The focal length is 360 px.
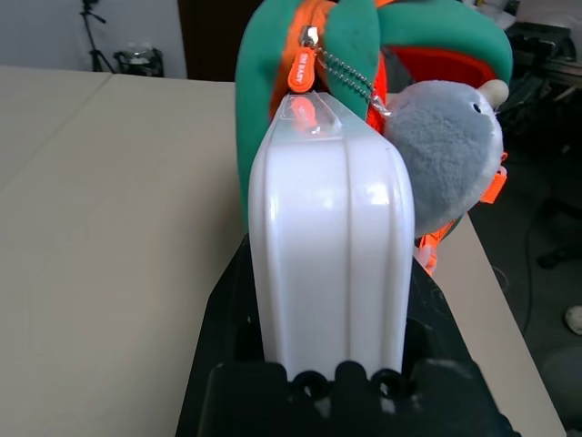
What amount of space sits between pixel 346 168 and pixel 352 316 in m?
0.028

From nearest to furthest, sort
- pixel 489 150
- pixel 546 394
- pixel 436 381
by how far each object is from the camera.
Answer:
pixel 436 381 < pixel 489 150 < pixel 546 394

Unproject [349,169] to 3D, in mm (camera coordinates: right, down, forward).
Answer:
(11, -10, 67)

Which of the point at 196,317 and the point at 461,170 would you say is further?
the point at 196,317

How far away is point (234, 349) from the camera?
7.0 cm

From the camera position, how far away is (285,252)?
0.217 ft

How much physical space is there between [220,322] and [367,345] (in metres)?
0.031

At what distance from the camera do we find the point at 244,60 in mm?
188

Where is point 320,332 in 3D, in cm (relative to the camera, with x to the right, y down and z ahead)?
(0.6, 2.2, 7.0)

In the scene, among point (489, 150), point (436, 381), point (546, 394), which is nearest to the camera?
point (436, 381)

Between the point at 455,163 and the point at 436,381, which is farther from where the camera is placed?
the point at 455,163

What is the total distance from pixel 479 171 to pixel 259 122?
111 millimetres

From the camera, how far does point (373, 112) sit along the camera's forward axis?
0.183 metres

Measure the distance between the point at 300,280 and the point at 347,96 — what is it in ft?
0.446

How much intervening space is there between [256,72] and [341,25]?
4.8 centimetres

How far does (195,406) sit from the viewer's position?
0.063 metres

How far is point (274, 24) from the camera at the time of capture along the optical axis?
7.09 inches

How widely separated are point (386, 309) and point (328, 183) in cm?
2.7

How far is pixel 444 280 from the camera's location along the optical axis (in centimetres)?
36.4

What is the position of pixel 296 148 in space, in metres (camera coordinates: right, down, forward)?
(0.001, -0.014, 0.071)

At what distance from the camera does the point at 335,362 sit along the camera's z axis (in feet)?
0.233

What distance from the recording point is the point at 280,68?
0.598ft

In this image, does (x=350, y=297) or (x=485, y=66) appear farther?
(x=485, y=66)
